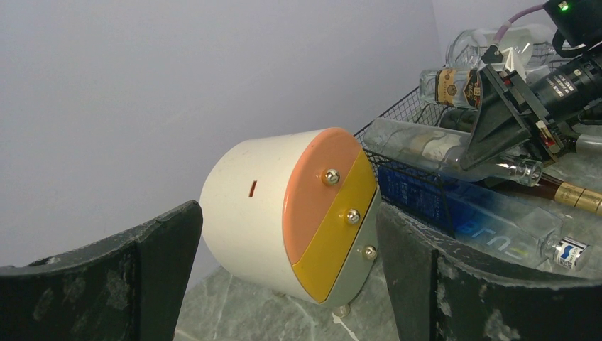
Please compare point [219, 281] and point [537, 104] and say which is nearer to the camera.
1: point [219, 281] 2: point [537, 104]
2

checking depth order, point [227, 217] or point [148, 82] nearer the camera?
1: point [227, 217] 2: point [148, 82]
1

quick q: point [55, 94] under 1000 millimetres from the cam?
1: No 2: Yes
2

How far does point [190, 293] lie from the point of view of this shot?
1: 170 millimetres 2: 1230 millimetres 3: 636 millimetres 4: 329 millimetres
3

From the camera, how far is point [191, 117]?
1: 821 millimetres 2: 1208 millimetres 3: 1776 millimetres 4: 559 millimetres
4

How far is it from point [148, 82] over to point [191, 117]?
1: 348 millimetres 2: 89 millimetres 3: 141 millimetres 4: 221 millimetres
2

